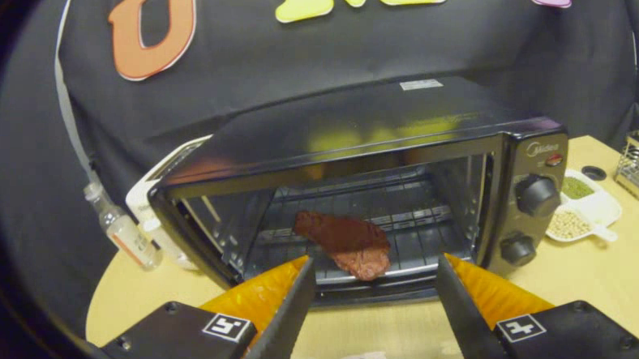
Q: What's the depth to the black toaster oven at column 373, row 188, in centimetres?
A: roughly 38.3 cm
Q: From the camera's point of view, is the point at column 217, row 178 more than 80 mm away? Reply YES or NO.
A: YES
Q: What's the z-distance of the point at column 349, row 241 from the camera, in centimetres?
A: roughly 25.8 cm
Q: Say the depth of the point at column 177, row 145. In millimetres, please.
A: roughly 557 mm
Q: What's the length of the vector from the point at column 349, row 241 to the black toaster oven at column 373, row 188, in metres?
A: roughly 0.146 m
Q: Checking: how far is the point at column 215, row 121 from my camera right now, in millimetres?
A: roughly 529 mm
